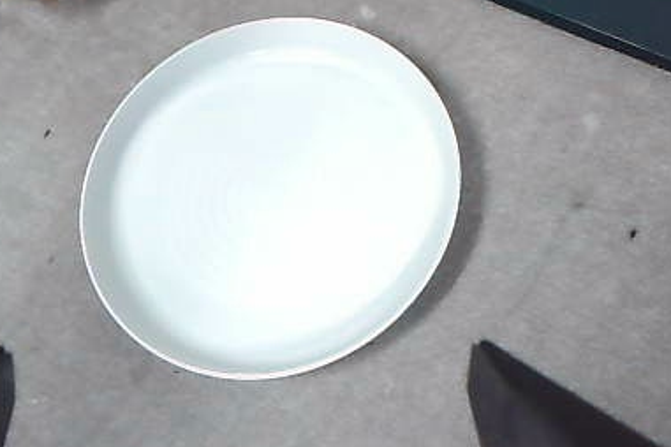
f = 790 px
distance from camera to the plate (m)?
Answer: Maybe 0.386 m.
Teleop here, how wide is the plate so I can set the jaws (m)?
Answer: roughly 0.186 m
